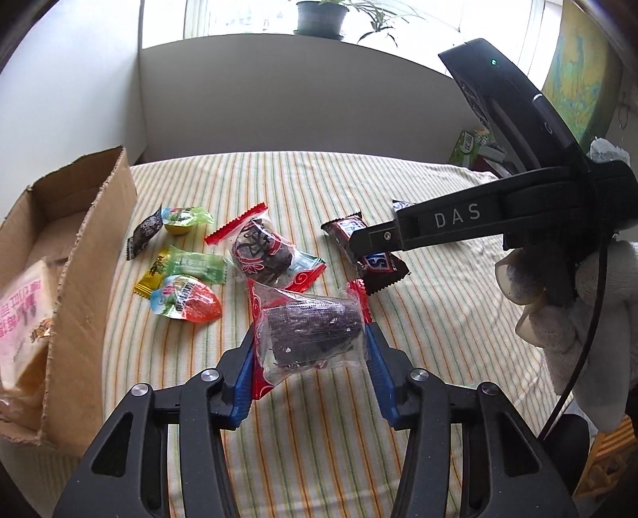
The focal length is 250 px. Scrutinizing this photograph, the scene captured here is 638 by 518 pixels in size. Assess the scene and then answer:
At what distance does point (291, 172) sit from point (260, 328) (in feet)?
0.703

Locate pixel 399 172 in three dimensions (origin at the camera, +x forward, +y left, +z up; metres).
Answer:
(0.319, -0.114, 0.122)

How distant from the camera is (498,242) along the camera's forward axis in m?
0.262

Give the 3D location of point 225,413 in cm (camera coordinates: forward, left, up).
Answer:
(6.1, 2.9, -4.7)

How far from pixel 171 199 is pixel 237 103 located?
50.6cm

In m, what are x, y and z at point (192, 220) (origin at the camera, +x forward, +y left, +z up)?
(0.178, 0.101, 0.032)

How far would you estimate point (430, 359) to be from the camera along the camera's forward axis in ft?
0.485

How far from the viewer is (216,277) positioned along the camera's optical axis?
16.6cm

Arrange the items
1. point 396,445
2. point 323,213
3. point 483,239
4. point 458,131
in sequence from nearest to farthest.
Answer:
1. point 396,445
2. point 323,213
3. point 483,239
4. point 458,131

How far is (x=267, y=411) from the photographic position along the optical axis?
0.370 feet

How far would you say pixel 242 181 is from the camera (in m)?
0.246

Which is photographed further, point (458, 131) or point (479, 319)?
point (458, 131)

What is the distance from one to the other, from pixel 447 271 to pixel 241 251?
180mm

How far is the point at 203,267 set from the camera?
16.5 cm

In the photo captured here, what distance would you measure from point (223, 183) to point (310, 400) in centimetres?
22.0

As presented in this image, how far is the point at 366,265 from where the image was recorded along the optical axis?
16.7cm

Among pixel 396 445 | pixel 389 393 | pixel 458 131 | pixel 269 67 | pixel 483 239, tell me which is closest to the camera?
pixel 389 393

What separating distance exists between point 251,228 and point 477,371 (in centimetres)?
19.7

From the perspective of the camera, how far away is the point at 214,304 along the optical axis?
146 millimetres

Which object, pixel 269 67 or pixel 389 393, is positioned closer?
pixel 389 393

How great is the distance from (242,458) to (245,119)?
0.733 m

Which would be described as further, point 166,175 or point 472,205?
point 166,175

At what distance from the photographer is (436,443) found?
0.043 meters
